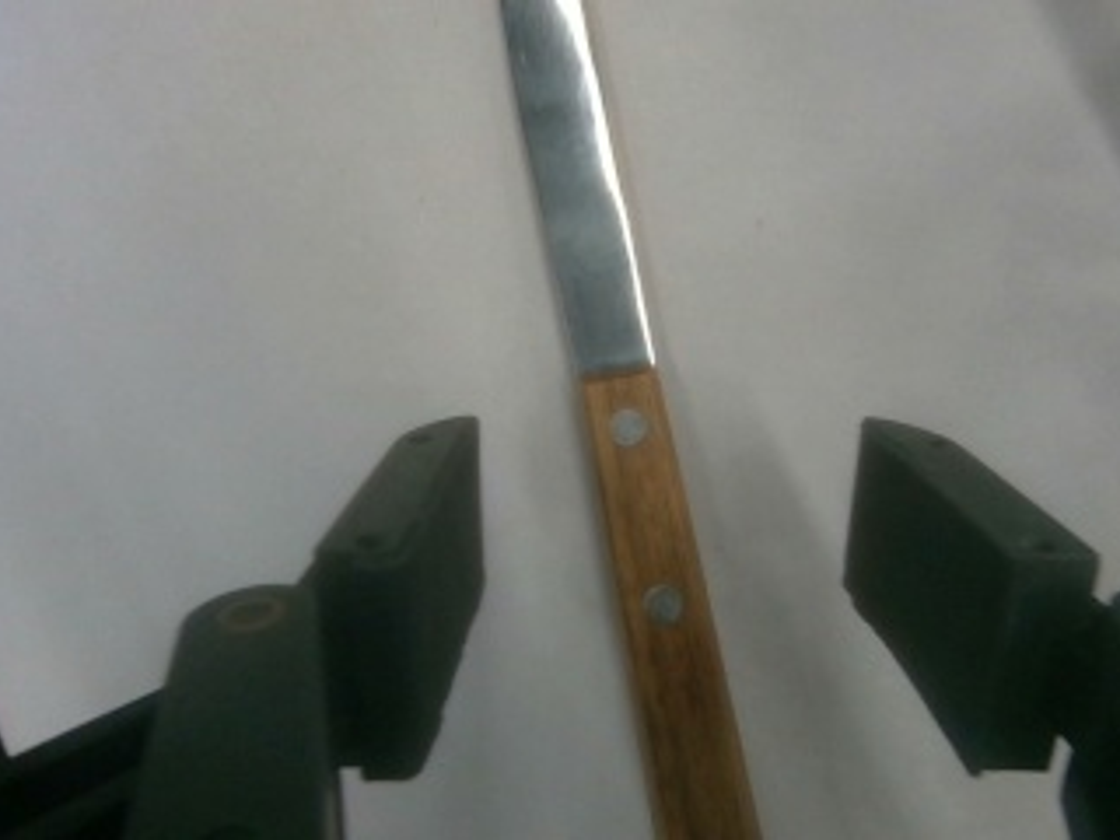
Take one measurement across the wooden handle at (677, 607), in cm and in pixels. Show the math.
Actual size: about 1.4 cm
Edge pixels: (624, 618), (710, 601)
Apparent size = sqrt((710 - 624)^2 + (618 - 601)^2) = 88 px
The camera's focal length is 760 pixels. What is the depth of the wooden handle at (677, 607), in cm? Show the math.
Depth = focal length * actual size / apparent size = 760 * 1.4 / 88 = 12.1 cm
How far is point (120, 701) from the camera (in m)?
0.128
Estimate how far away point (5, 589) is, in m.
0.130
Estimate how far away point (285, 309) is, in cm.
13.3
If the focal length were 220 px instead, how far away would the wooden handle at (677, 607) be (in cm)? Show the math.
Depth = focal length * actual size / apparent size = 220 * 1.4 / 88 = 3.5 cm
